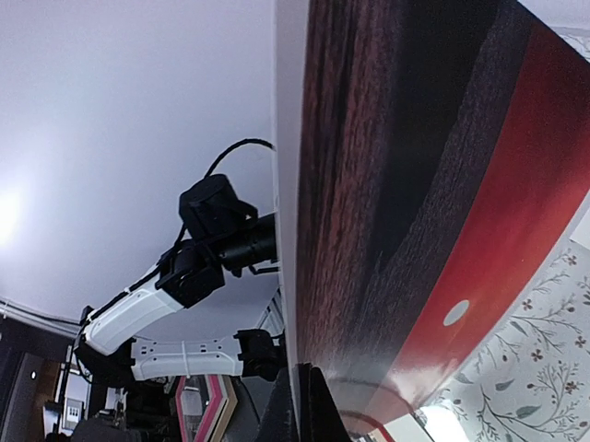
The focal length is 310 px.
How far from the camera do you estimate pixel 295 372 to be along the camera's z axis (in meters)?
0.085

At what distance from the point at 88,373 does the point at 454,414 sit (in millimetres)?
565

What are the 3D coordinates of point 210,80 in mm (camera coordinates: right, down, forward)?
(-156, -250, 515)

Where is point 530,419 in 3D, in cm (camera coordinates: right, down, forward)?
(26.0, 22.3, 23.2)

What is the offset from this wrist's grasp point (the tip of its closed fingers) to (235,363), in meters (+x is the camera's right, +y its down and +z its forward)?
(-0.107, 0.194, 0.399)

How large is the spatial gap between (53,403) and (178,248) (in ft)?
12.396

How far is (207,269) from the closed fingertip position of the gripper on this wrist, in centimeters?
30.1

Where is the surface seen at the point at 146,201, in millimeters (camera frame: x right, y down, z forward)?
(-296, -35, 569)

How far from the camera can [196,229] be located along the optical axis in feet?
1.190

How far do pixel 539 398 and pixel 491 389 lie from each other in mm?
65

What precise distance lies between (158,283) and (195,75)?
0.362m

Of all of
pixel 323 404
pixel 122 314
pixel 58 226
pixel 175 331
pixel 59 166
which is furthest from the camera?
pixel 175 331

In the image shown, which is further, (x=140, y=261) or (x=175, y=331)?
(x=175, y=331)

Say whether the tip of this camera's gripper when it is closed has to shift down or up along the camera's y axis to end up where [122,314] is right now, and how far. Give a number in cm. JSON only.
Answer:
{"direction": "down", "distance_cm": 8.0}

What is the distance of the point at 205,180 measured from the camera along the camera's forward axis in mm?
378

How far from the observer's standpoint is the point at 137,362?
434 millimetres

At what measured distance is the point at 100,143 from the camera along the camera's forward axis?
0.490 meters

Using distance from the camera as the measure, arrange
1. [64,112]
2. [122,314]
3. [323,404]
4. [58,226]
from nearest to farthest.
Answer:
[323,404], [122,314], [64,112], [58,226]

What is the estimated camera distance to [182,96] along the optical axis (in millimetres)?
509

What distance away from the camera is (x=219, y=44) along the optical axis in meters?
0.492

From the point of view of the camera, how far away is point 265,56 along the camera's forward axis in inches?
20.85

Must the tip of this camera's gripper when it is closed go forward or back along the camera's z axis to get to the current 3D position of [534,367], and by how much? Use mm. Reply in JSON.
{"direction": "forward", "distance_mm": 163}

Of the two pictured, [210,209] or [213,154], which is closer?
[210,209]

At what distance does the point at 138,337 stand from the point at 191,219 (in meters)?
0.285

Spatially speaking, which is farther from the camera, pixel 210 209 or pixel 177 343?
pixel 177 343

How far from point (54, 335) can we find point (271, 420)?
35.67 inches

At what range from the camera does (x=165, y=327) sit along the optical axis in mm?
726
